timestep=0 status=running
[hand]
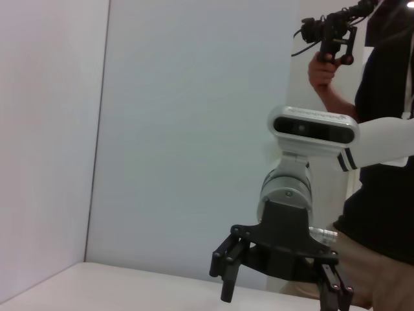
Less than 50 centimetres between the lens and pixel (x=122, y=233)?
no

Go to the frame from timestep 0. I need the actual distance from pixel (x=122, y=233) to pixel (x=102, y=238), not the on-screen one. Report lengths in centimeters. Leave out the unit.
4.5

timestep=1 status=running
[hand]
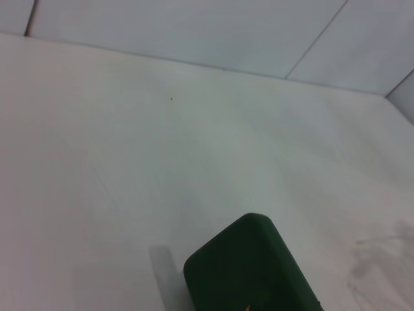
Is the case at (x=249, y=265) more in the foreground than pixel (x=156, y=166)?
yes

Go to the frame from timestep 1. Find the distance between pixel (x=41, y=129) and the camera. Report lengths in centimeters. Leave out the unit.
29.1

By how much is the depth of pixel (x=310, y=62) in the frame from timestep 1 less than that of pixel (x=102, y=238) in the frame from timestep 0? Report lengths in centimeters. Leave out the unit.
22.3

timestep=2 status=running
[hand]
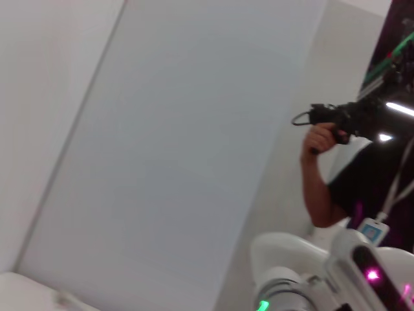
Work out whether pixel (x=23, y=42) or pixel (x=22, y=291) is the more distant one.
pixel (x=22, y=291)

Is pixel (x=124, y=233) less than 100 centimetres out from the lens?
yes

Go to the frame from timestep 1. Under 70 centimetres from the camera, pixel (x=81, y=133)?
yes

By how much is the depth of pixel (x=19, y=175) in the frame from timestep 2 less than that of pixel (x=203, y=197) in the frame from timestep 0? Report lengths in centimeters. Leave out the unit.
14.3

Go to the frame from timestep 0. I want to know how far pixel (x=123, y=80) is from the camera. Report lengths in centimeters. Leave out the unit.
82.9

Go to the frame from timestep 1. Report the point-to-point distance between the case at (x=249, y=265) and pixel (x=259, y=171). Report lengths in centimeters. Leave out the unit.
20.3

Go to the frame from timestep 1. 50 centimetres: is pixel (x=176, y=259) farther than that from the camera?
no

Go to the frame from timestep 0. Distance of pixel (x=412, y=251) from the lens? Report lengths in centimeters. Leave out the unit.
77.4

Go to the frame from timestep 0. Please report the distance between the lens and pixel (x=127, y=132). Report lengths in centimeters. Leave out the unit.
82.8

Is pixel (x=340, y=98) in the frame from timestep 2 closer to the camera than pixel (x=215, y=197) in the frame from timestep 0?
no

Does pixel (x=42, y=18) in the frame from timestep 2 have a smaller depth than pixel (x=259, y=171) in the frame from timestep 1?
no

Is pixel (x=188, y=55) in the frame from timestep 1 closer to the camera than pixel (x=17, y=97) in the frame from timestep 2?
yes

